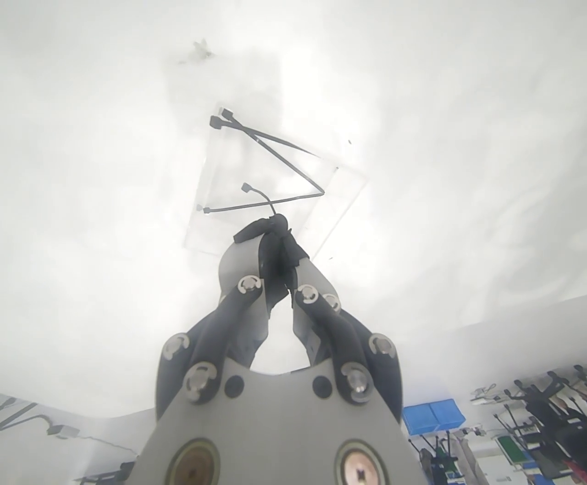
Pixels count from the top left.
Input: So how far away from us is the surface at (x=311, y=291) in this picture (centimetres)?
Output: 8.7 centimetres
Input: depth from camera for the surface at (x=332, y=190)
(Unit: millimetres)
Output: 172 millimetres
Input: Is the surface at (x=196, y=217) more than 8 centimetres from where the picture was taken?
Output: yes
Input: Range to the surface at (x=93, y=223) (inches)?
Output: 6.8 inches
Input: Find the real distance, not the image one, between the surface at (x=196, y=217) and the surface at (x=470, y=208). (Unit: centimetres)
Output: 25.3 centimetres
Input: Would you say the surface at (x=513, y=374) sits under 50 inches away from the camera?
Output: no
